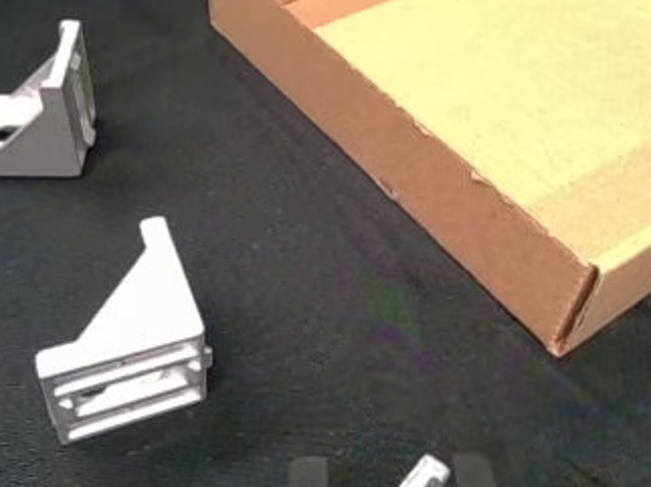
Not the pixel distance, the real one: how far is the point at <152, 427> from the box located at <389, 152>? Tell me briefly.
Somewhere around 11.5 cm.
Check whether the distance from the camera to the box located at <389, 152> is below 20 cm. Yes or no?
no
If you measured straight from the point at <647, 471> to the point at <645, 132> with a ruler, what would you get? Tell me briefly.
Just about 14.3 cm.
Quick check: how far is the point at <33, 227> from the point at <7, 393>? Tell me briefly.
It comes to 5.9 cm.
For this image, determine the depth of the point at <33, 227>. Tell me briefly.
That's 25.4 cm.
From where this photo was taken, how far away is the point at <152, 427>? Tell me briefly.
Somewhere near 21.5 cm.
